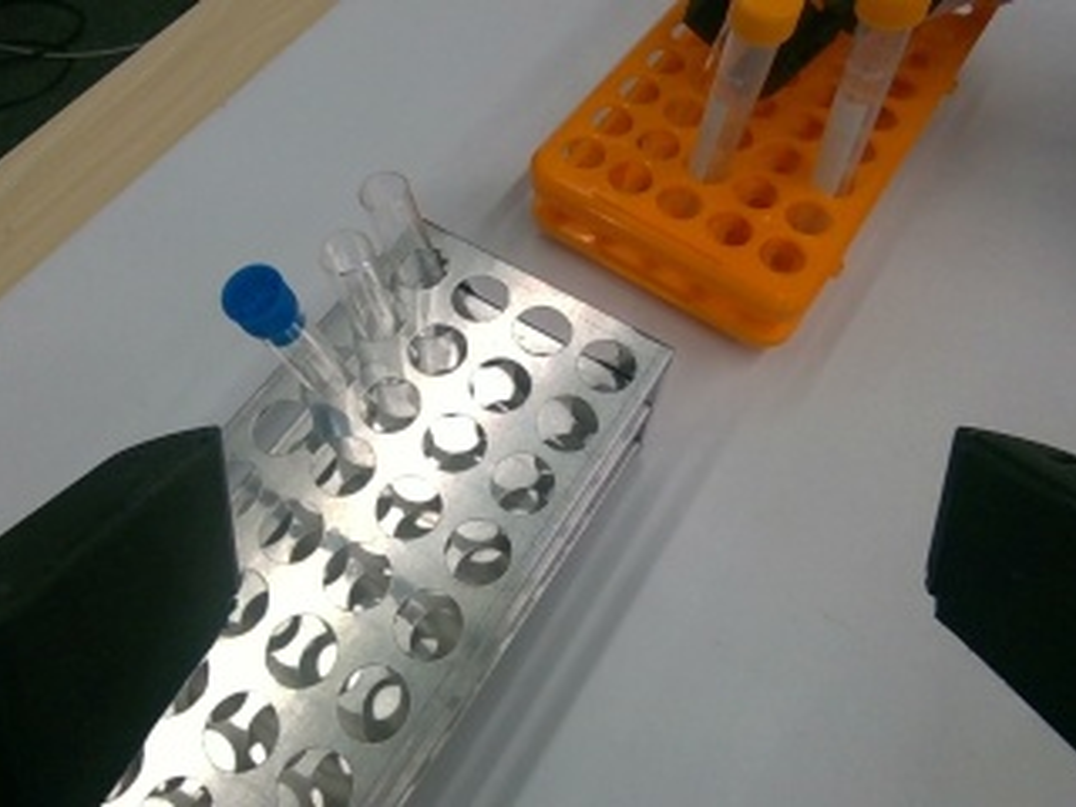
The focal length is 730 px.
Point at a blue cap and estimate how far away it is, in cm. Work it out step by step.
Location: (260, 300)
Opposite edges: (232, 274), (294, 336)
Size in the image = √((294 - 232)² + (336 - 274)²) = 88 px
Real size ≈ 2.1 cm
Depth = focal length · real size / size in the image = 730 · 2.1 / 88 = 17.4 cm
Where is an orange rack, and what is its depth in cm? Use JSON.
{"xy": [731, 243], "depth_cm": 29.3}
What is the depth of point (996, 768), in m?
0.240
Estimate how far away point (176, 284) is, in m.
0.330
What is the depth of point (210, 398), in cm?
30.4
